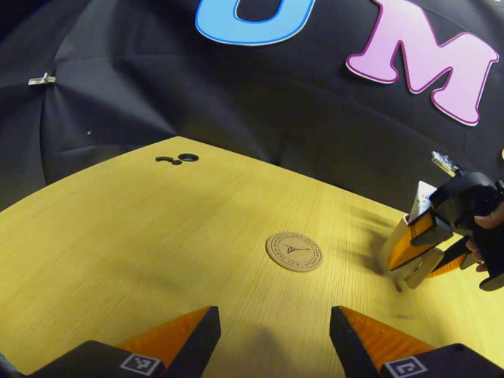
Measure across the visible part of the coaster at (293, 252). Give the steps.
Physical span ~ 8.8 cm
Opposite edges: (267, 238), (319, 264)
Apparent span = sqrt((319 - 267)**2 + (264 - 238)**2) = 58 px
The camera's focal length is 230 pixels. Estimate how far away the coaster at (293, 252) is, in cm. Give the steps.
Depth = focal length * physical span / apparent span = 230 * 8.8 / 58 = 34.9 cm
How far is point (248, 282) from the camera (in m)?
0.261
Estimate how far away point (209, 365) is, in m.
0.156
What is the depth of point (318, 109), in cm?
48.6
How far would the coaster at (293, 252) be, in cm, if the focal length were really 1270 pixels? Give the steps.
Depth = focal length * physical span / apparent span = 1270 * 8.8 / 58 = 192.7 cm
